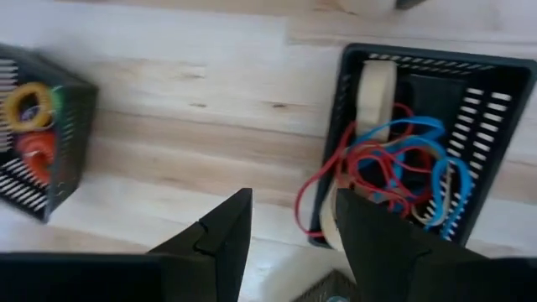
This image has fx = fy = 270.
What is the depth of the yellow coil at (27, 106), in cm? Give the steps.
True size ≈ 4.6 cm
Opposite edges: (24, 85), (32, 130)
Apparent size = √((32 - 24)² + (130 - 85)²) = 46 px
Distance = focal length · true size / apparent size = 270 · 4.6 / 46 = 27.0 cm
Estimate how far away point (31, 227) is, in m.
0.362
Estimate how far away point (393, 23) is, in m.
0.207
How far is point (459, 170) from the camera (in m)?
0.199
